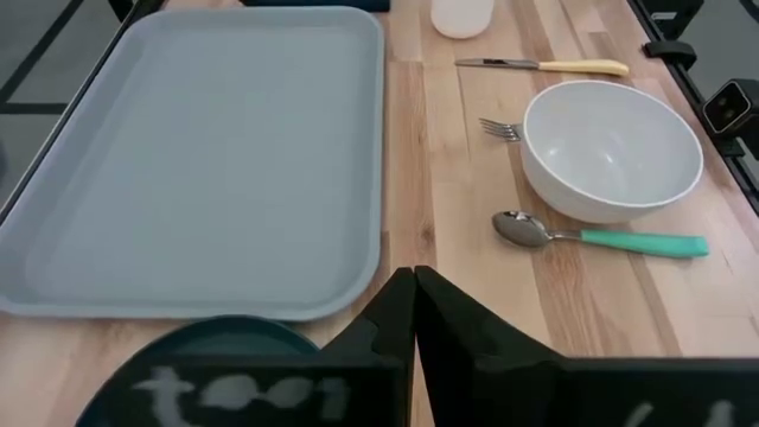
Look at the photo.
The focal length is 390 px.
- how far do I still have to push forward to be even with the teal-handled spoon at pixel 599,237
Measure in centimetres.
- 23.0 cm or so.
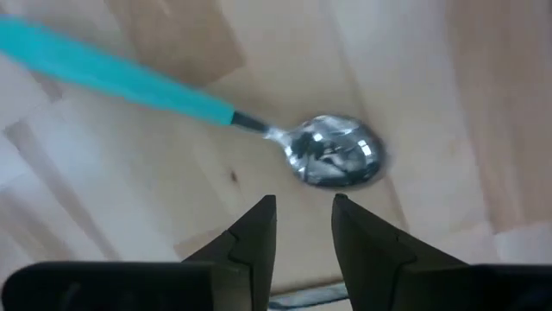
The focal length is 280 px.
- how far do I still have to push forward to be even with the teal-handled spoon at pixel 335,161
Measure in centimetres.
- 3.9 cm or so.
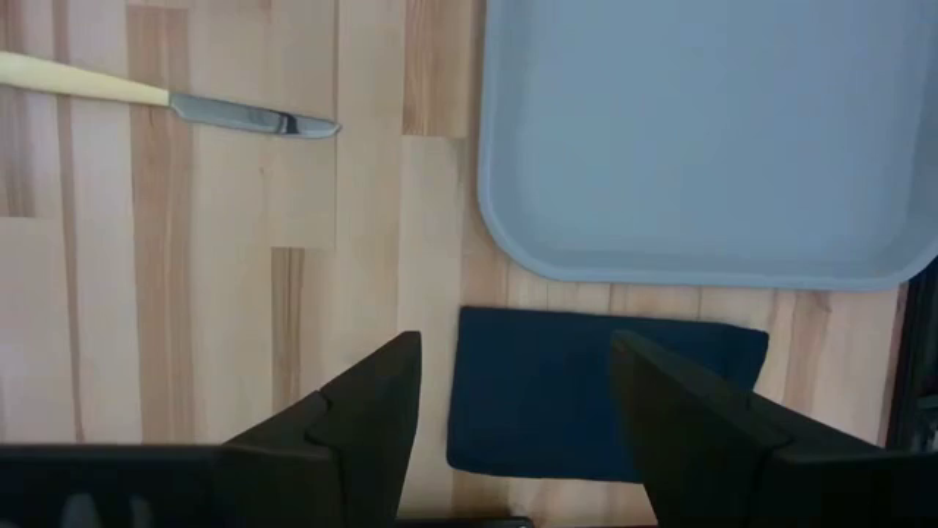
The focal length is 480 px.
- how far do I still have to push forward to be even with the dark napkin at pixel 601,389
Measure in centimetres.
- 20.0 cm or so.
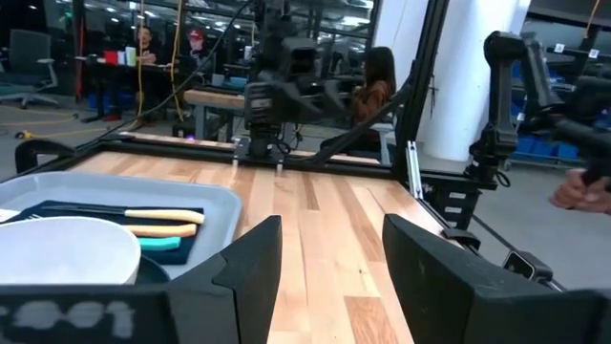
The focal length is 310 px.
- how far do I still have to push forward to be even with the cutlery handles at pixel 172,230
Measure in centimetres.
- 26.5 cm or so.
